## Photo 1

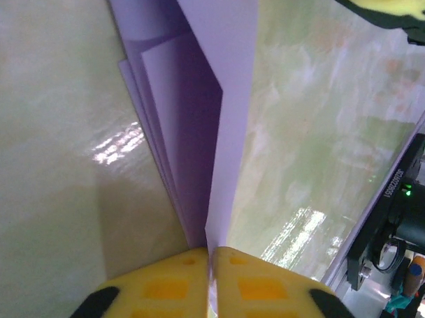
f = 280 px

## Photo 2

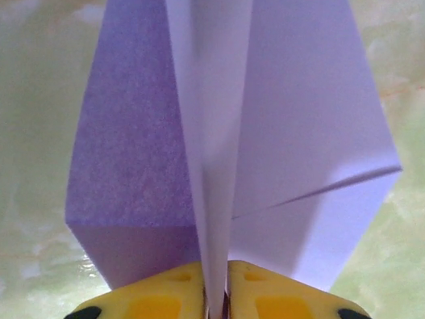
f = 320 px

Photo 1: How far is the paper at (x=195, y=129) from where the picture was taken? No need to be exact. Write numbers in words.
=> Seven centimetres
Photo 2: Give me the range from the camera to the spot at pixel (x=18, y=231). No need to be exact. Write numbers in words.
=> Ten centimetres
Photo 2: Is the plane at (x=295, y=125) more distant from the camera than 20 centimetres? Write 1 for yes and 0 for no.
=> 0
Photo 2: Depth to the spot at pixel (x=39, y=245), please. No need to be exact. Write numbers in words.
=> Ten centimetres
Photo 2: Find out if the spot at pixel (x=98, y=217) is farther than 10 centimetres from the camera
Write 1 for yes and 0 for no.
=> 0
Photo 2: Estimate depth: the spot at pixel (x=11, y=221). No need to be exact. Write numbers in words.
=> Ten centimetres
